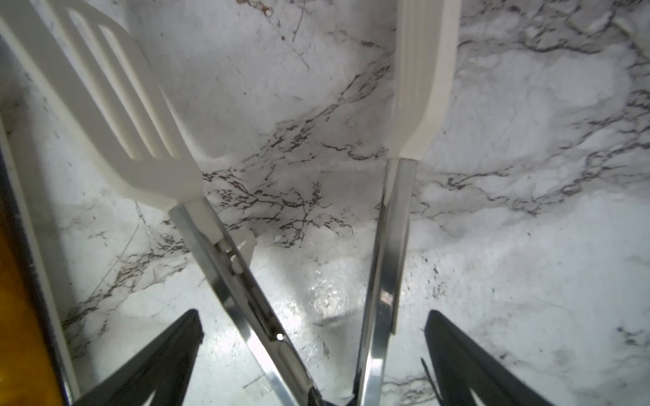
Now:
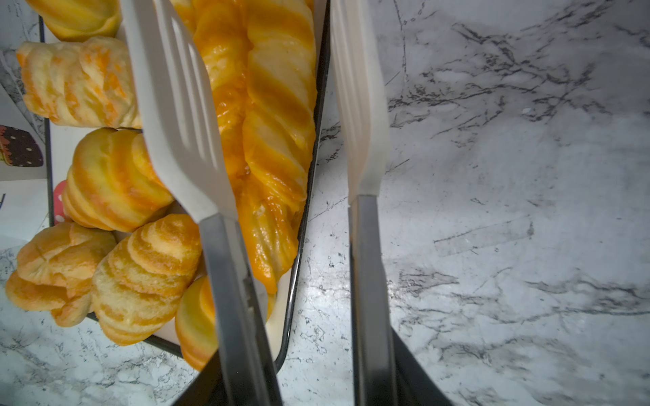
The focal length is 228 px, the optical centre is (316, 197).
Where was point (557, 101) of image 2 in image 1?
[301, 225]
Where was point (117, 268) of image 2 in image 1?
out of view
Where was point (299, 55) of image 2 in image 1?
out of view
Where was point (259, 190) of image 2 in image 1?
out of view
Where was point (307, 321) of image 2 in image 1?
out of view
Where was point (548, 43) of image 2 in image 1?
[272, 170]
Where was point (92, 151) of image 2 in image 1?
out of view
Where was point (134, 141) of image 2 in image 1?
out of view
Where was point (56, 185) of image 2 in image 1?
out of view
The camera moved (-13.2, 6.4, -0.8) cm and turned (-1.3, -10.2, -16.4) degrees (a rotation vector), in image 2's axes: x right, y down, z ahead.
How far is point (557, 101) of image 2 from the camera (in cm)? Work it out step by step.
Match in image 1: (301, 225)
Lens distortion: small, but non-square pixels can throw off triangulation
Estimated depth ≈ 13.4 cm
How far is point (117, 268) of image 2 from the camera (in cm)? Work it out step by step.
Match in image 1: out of view, so can't triangulate
Estimated depth ≈ 16.4 cm
